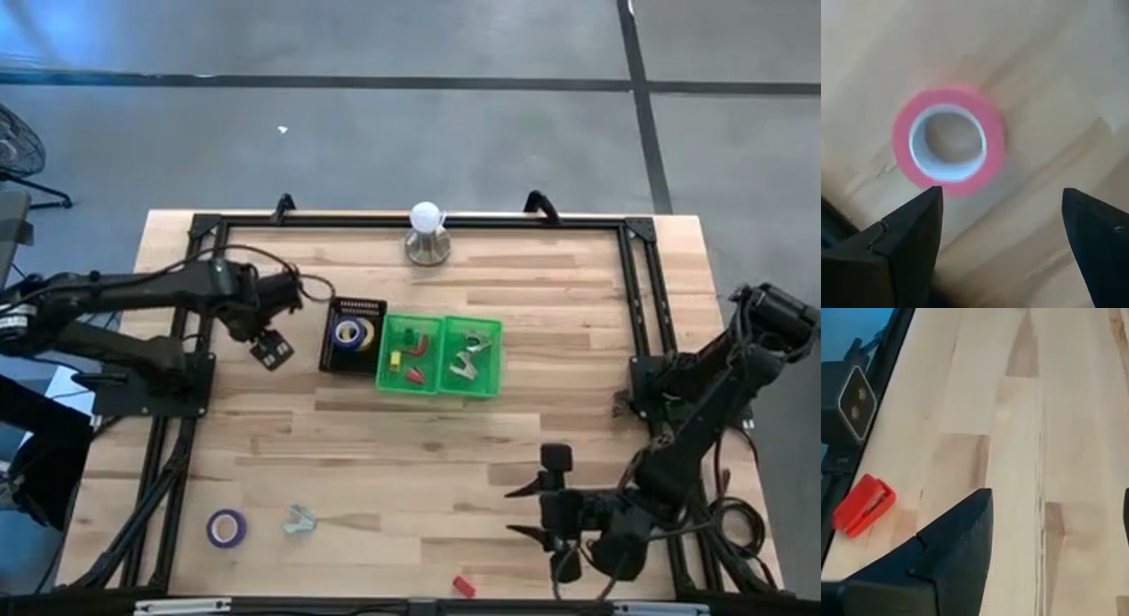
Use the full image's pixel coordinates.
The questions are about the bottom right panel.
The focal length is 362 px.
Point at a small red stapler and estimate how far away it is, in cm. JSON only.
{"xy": [866, 504], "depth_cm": 23.1}
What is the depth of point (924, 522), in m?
0.247
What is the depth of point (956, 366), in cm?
34.2
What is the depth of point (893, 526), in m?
0.244
